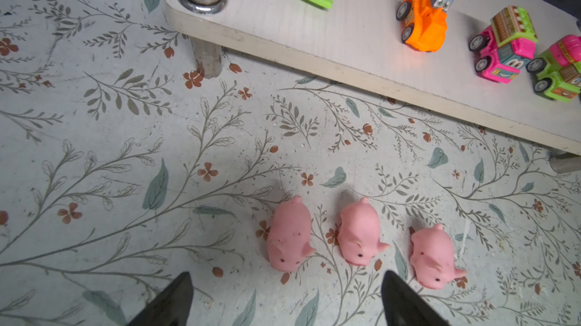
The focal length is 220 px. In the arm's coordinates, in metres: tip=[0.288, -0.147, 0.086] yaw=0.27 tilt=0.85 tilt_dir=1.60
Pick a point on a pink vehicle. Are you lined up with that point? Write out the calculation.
Pink vehicle: at (504, 44)
Going straight down, the gripper lands at: (258, 270)
Offset right in the picture ≈ 0.183 m
Offset up in the picture ≈ 0.161 m
Picture right, in the arm's axes = (cos(yaw), sin(yaw)) = (cos(0.27), sin(0.27)) = (0.964, 0.267)
Picture up, in the arm's axes = (-sin(yaw), cos(yaw)) = (-0.267, 0.964)
Move = offset right * picture right + offset up * picture up = 0.183 * (0.964, 0.267) + 0.161 * (-0.267, 0.964) = (0.133, 0.204) m
Goal = tip + move = (0.288, -0.147) + (0.133, 0.204) = (0.421, 0.057) m
Length of the move = sqrt(0.133^2 + 0.204^2) = 0.244 m
Lined up (within 0.02 m)? 0.244 >= 0.02, so no
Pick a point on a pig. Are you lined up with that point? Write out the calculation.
Pig: at (360, 243)
Going straight down, the gripper lands at: (258, 270)
Offset right in the picture ≈ 0.070 m
Offset up in the picture ≈ 0.017 m
Picture right, in the arm's axes = (cos(yaw), sin(yaw)) = (cos(0.27), sin(0.27)) = (0.964, 0.267)
Picture up, in the arm's axes = (-sin(yaw), cos(yaw)) = (-0.267, 0.964)
Move = offset right * picture right + offset up * picture up = 0.070 * (0.964, 0.267) + 0.017 * (-0.267, 0.964) = (0.063, 0.035) m
Goal = tip + move = (0.288, -0.147) + (0.063, 0.035) = (0.351, -0.112) m
Length of the move = sqrt(0.063^2 + 0.035^2) = 0.072 m
Lined up (within 0.02 m)? 0.072 >= 0.02, so no
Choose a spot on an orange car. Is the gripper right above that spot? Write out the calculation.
Orange car: at (420, 12)
Going straight down, the gripper lands at: (258, 270)
Offset right in the picture ≈ 0.105 m
Offset up in the picture ≈ 0.173 m
Picture right, in the arm's axes = (cos(yaw), sin(yaw)) = (cos(0.27), sin(0.27)) = (0.964, 0.267)
Picture up, in the arm's axes = (-sin(yaw), cos(yaw)) = (-0.267, 0.964)
Move = offset right * picture right + offset up * picture up = 0.105 * (0.964, 0.267) + 0.173 * (-0.267, 0.964) = (0.055, 0.195) m
Goal = tip + move = (0.288, -0.147) + (0.055, 0.195) = (0.343, 0.048) m
Length of the move = sqrt(0.055^2 + 0.195^2) = 0.203 m
Lined up (within 0.02 m)? 0.203 >= 0.02, so no
